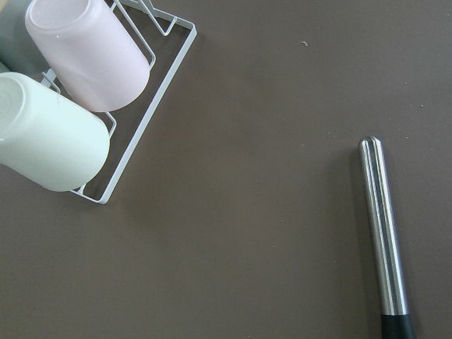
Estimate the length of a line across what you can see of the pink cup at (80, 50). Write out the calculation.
Real size ≈ 6.1 cm
Opposite edges: (54, 69), (120, 23)
Apparent size = √((120 − 54)² + (69 − 23)²) = 80 px
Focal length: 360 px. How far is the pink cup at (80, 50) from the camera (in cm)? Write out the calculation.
Distance = focal length × real size ÷ apparent size = 360 × 6.1 ÷ 80 = 27.4 cm
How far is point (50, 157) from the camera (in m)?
0.262
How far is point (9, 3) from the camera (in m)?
0.276
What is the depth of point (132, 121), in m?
0.406
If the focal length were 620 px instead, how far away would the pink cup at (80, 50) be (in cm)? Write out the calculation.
Distance = focal length × real size ÷ apparent size = 620 × 6.1 ÷ 80 = 47.3 cm
